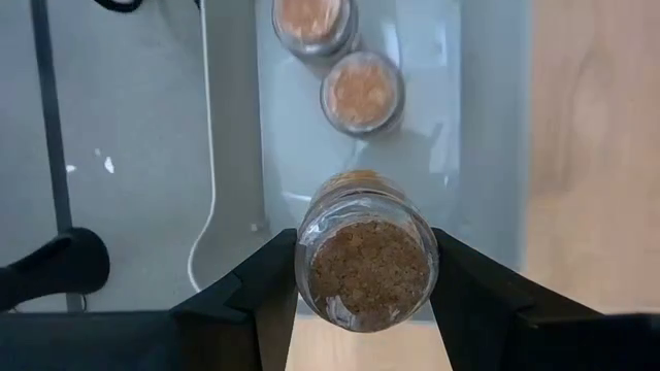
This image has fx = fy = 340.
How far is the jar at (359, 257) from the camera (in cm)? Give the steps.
True size ≈ 3.8 cm
Edge pixels: (310, 307), (412, 205)
Size in pixels = √((412 - 310)² + (307 - 205)²) = 144 px
Distance = focal length · true size / size in pixels = 340 · 3.8 / 144 = 9.0 cm
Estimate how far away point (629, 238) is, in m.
0.185
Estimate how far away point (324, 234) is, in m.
0.084
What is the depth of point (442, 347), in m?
0.211
